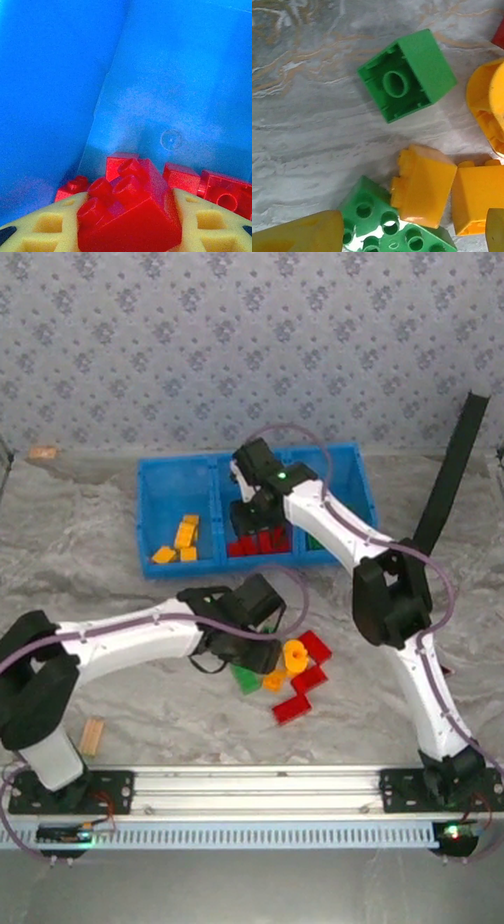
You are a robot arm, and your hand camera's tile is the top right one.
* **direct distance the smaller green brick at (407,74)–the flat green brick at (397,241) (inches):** 3
